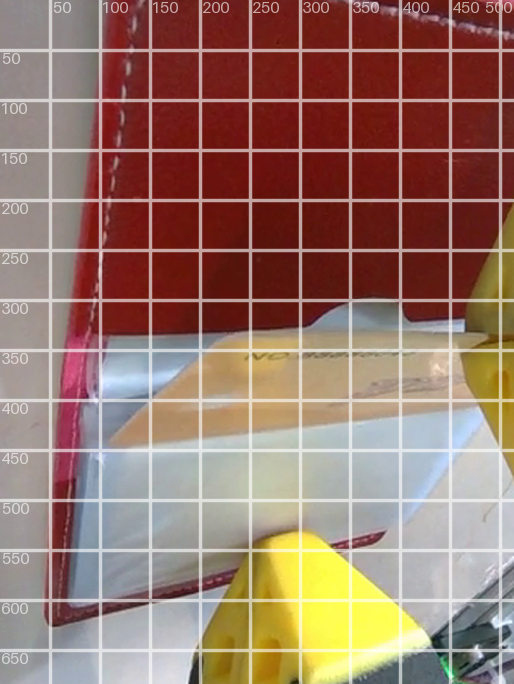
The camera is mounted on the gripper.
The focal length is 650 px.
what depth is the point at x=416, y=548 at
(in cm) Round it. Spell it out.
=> twenty-five centimetres
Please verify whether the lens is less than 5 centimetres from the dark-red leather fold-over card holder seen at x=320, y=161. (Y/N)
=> N
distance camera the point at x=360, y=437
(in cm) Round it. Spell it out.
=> fourteen centimetres
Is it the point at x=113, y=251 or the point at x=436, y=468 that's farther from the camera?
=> the point at x=436, y=468
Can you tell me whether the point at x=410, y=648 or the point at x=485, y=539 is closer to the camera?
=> the point at x=410, y=648
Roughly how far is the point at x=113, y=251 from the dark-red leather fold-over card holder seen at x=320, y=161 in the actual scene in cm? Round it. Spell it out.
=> three centimetres
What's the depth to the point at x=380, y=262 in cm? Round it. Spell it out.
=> eleven centimetres
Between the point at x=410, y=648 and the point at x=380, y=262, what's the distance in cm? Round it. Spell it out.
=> nine centimetres
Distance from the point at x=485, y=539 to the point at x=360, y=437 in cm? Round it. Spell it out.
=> sixteen centimetres
